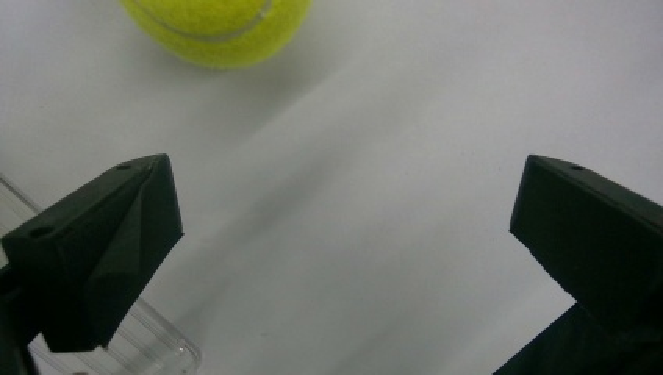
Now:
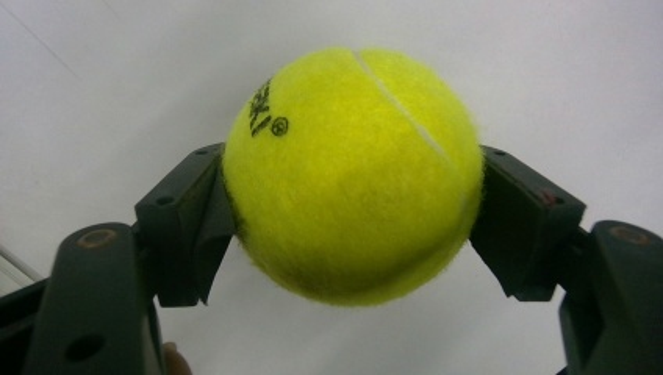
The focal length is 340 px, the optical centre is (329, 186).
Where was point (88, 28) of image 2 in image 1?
out of view
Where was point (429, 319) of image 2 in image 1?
[429, 270]
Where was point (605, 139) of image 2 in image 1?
[593, 103]
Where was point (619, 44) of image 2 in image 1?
[607, 14]
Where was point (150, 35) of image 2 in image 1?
out of view
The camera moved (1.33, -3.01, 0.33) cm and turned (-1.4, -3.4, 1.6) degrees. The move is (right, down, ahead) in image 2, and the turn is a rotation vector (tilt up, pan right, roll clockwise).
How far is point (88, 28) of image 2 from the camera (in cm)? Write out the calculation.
In image 1: out of view, so can't triangulate
Estimated depth ≈ 13.3 cm
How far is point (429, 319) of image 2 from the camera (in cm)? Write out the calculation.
In image 1: (429, 270)
Lens distortion: small
Without the rotation = (429, 270) rotated by (1.4, 3.4, -1.6) degrees = (453, 260)
Disparity in y = 260 - 319 = -59 px
Pixels from centre = 260 - 186 = 74 px
Depth = (focal length × move down - pixels from centre × move ahead) / disparity = (340 × (-3.01) - 74 × 0.33) / (-59) = (-1023.4 - 24.42) / (-59) = -1047.82 / (-59) = 17.8 cm
